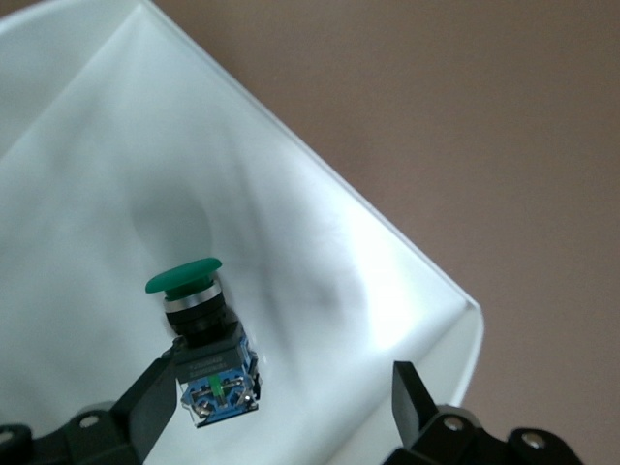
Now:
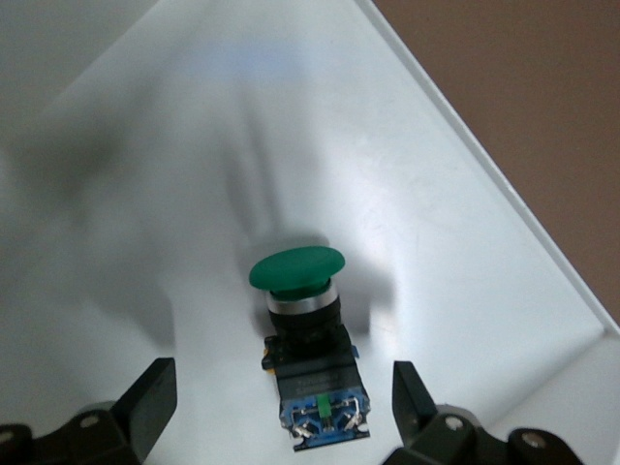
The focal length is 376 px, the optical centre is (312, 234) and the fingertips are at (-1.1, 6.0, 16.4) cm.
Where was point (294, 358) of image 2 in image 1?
[187, 348]
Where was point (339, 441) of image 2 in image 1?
[232, 415]
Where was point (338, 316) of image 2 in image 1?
[222, 308]
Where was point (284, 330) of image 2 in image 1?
[175, 326]
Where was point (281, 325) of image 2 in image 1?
[173, 322]
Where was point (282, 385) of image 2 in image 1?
[177, 370]
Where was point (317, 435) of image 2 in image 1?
[214, 412]
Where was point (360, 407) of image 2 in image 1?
[246, 384]
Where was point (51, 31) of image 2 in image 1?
out of view
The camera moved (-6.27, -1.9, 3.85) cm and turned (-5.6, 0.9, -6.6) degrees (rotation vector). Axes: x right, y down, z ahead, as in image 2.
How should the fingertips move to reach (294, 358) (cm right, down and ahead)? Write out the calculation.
Same point in image 1: (187, 348)
Lens distortion: small
With the camera's turn undone = (187, 348) rotated by (5.6, -0.9, 6.6) degrees = (173, 294)
Disparity in x = 173 - 294 = -121 px
Pixels from centre = 173 - 312 = -139 px
Depth = (focal length * move right - pixels from centre * move ahead) / disparity = (376 * (-6.27) - (-139) * 3.85) / (-121) = (-2357.52 - (-535.15)) / (-121) = -1822.37 / (-121) = 15.1 cm
Right of the camera = (x - centre x) * depth / focal length = (294 - 312) * 15.1 / 376 = -0.7 cm
Down from the camera = (y - centre y) * depth / focal length = (358 - 234) * 15.1 / 376 = 5.0 cm
From the fingertips = (right, down, depth) - fingertips = (-0.7, 5.0, 15.1) - (-1.1, 6.0, 16.4) = (0.4, -1.0, -1.3) cm
Between the fingers? maybe
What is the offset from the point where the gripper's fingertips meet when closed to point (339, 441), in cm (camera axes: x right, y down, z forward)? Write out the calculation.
Same point in image 1: (232, 415)
Lens distortion: small
With the camera's turn undone = (232, 415) rotated by (5.6, -0.9, 6.6) degrees = (212, 362)
Disparity in x = 212 - 339 = -127 px
Pixels from centre = 212 - 312 = -100 px
Depth = (focal length * move right - pixels from centre * move ahead) / disparity = (376 * (-6.27) - (-100) * 3.85) / (-127) = (-2357.52 - (-385)) / (-127) = -1972.52 / (-127) = 15.5 cm
Right of the camera = (x - centre x) * depth / focal length = (339 - 312) * 15.5 / 376 = 1.1 cm
Down from the camera = (y - centre y) * depth / focal length = (441 - 234) * 15.5 / 376 = 8.5 cm
From the fingertips = (right, down, depth) - fingertips = (1.1, 8.5, 15.5) - (-1.1, 6.0, 16.4) = (2.2, 2.5, -0.9) cm
Between the fingers? no
